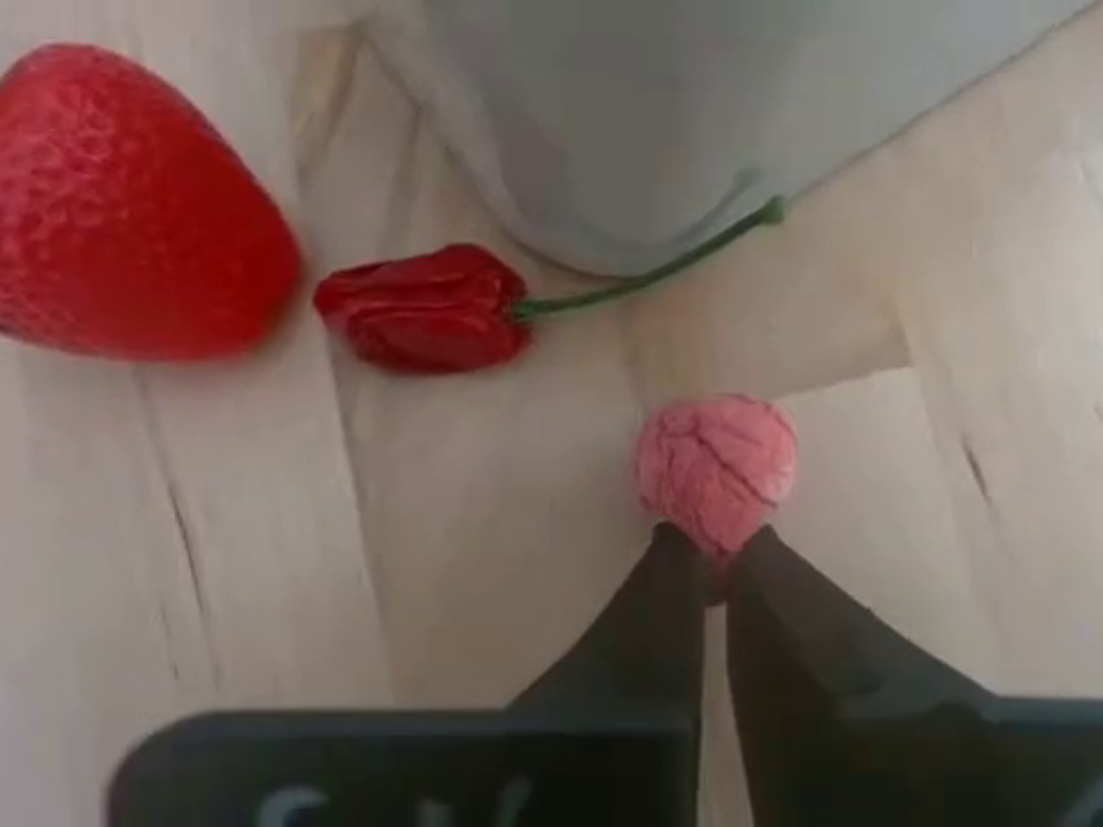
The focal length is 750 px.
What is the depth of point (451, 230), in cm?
12.3
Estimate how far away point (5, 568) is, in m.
0.111
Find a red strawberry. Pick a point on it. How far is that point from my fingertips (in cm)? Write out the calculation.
Where the fingertips would meet: at (718, 545), depth ≈ 10.9 cm
Red strawberry: at (106, 244), depth ≈ 9.1 cm
Forward = object depth − fingertip depth = 9.1 − 10.9 = -1.8 cm
Right of the fingertips ≈ -7.7 cm
Down from the fingertips ≈ -4.0 cm
Distance = √(forward² + right² + down²) = √((-1.8)² + (-7.7)² + (-4.0)²) = 8.9 cm
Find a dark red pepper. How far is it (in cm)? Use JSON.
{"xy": [433, 311], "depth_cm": 10.9}
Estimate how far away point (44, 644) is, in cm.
11.0
